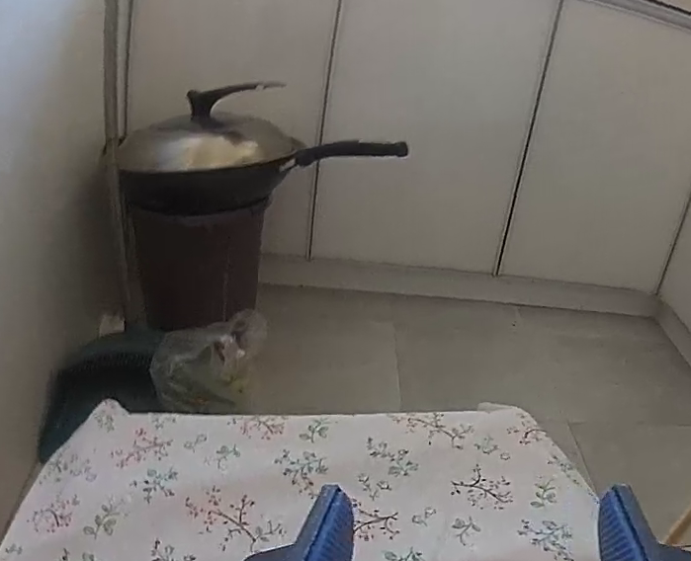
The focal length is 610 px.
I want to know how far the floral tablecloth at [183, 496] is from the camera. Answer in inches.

Roughly 18.5 in.

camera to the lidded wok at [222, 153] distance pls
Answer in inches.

Roughly 35.2 in.

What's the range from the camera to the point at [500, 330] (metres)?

Roughly 1.265 m.

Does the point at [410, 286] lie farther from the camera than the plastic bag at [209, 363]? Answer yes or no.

Yes.

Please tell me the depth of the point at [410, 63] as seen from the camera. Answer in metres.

Roughly 1.084 m.

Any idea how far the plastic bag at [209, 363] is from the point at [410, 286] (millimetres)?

Roughly 602 mm.

